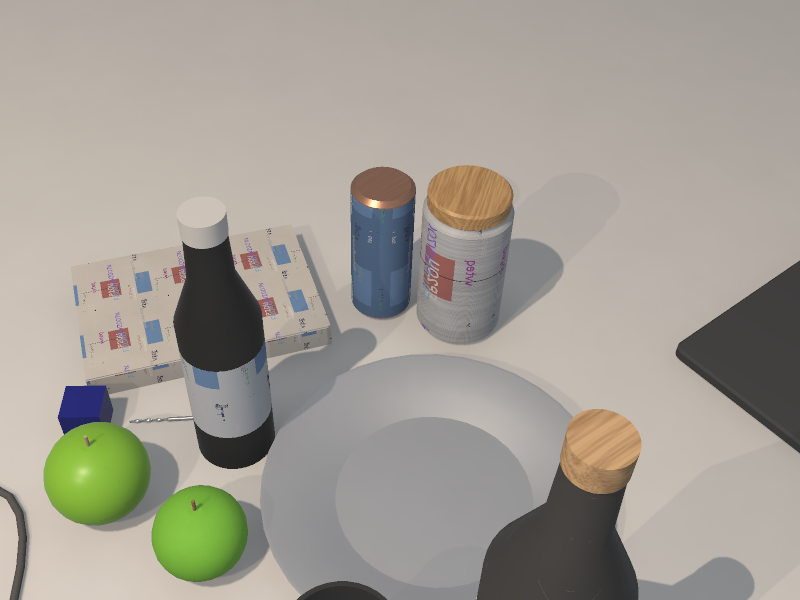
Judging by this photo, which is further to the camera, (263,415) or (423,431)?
(423,431)

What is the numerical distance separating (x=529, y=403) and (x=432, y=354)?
0.297 feet

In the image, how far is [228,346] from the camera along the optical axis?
61.8cm

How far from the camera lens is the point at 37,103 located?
1.050 m

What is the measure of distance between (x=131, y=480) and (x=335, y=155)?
0.464 meters

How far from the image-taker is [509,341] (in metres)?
0.817

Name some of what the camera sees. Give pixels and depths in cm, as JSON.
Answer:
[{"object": "bottle", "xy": [221, 343], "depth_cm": 61.6}, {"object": "book", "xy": [149, 293], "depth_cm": 81.3}]

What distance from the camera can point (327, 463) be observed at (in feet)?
2.336

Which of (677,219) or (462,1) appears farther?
(462,1)

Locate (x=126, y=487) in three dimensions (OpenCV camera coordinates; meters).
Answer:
(-0.189, 0.130, 0.645)

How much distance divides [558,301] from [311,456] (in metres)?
0.282

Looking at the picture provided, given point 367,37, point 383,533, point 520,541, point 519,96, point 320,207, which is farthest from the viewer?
point 367,37

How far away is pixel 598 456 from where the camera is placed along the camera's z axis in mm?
367

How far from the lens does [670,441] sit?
746 millimetres

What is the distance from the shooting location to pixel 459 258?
0.736 meters

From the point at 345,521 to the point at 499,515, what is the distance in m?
0.114

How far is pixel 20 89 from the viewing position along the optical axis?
1069 mm

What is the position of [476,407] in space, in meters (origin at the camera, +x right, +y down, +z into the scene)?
(0.062, 0.087, 0.753)
